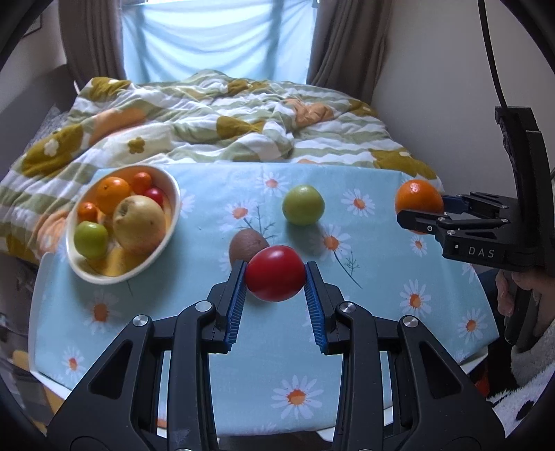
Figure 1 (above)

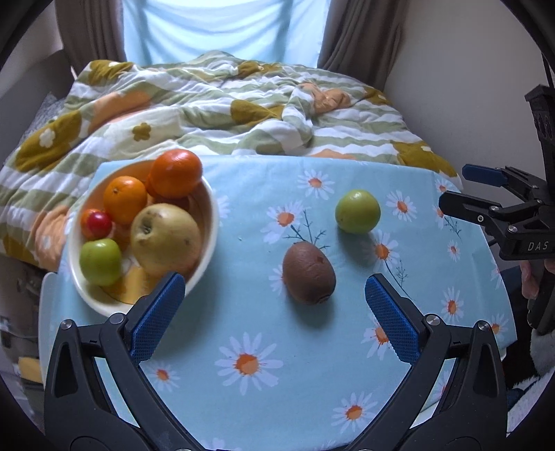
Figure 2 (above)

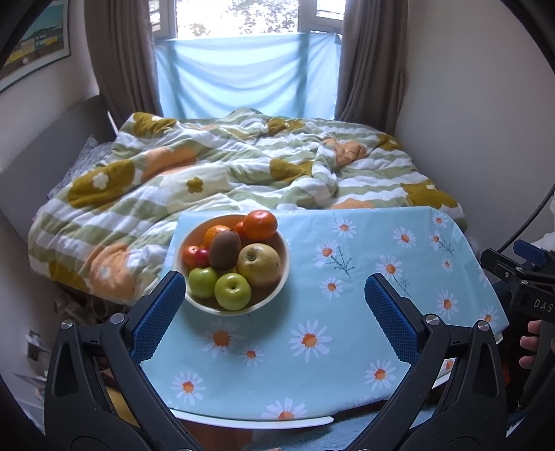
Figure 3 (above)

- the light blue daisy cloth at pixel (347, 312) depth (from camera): 312 millimetres
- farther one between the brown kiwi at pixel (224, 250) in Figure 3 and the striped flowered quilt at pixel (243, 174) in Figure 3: the striped flowered quilt
